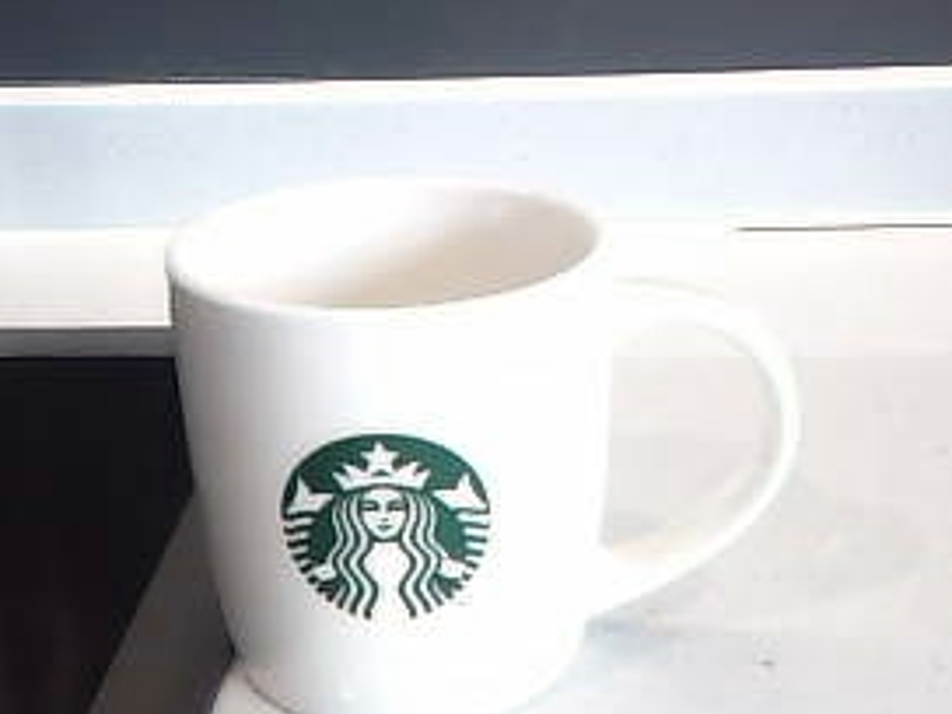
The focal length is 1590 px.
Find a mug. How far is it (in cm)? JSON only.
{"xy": [393, 344], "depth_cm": 27.6}
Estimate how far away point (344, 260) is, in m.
0.357
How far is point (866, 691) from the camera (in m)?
0.322
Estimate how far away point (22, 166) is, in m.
0.605
